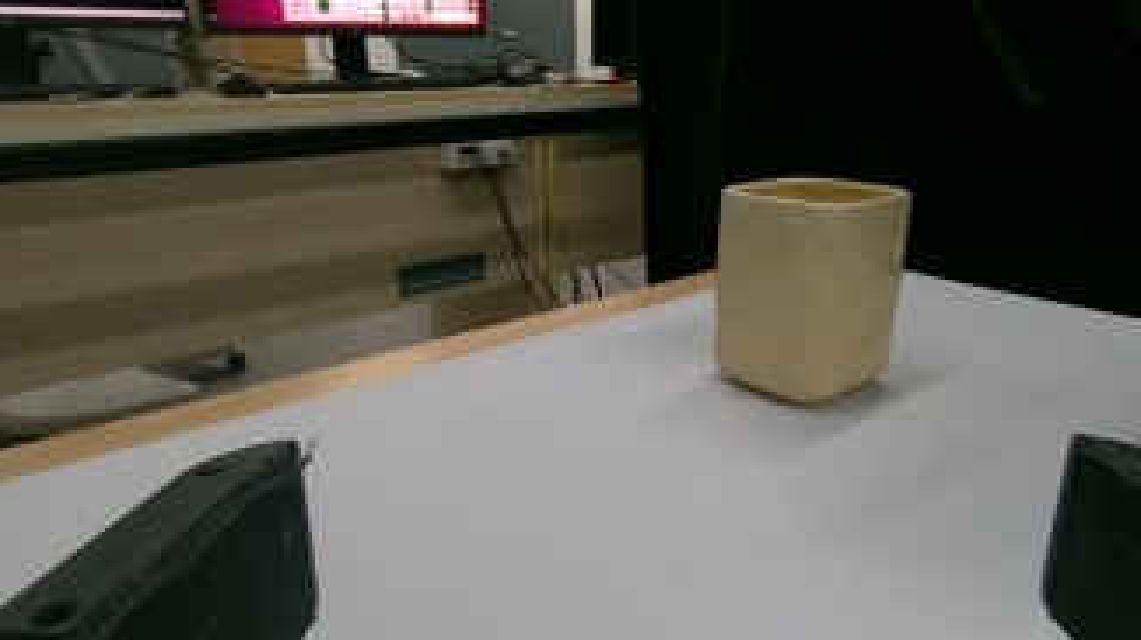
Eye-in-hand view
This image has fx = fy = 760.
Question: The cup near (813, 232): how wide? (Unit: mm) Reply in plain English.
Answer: The span of the cup near (813, 232) from edge to edge is 100 millimeters.

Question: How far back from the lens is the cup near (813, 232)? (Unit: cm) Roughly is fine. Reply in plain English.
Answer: The camera sees the cup near (813, 232) at a depth of 38 centimeters.

